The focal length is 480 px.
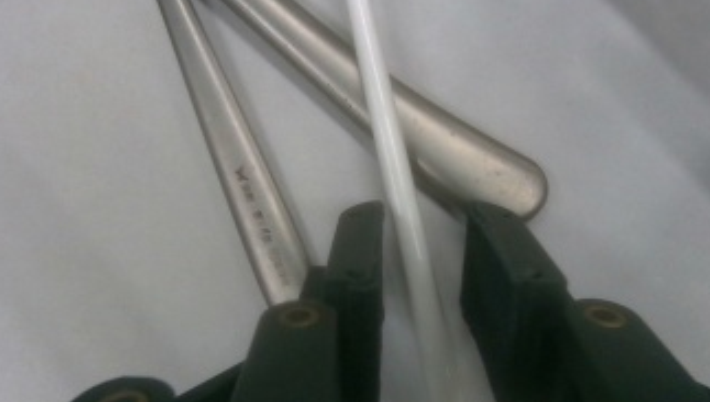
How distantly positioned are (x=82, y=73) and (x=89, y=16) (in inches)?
0.60

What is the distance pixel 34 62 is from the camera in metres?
0.13

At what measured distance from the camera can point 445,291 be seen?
105 millimetres

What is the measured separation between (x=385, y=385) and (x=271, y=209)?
1.93 inches

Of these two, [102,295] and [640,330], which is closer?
[640,330]

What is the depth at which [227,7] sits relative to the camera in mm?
122

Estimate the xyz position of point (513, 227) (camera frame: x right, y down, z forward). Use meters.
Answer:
(0.027, 0.005, 0.081)

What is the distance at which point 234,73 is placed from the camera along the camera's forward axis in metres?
0.12

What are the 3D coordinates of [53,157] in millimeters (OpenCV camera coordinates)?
(-76, -11, 125)

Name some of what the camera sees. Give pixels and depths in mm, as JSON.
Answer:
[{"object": "white stick", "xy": [390, 152], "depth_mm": 110}]

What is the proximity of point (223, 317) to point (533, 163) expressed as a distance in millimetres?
81

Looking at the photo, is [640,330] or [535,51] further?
[535,51]

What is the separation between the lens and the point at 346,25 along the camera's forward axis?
120 mm

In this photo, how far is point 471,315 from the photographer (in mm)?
85

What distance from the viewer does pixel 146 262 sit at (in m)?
0.12

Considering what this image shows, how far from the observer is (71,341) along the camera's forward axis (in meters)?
0.12

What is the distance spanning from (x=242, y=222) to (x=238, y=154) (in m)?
0.02
